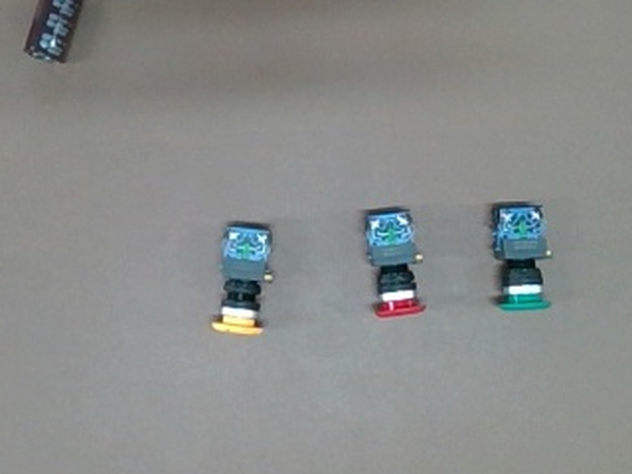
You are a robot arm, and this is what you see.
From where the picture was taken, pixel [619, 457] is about 607 mm away.
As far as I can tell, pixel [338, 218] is 603 mm from the camera.
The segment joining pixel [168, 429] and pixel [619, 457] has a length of 345 mm.
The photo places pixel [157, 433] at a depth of 599 mm.
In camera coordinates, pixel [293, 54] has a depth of 602 mm.
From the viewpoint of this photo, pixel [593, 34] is 608 mm away.
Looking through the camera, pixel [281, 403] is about 601 mm away.
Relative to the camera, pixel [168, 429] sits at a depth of 599 mm.
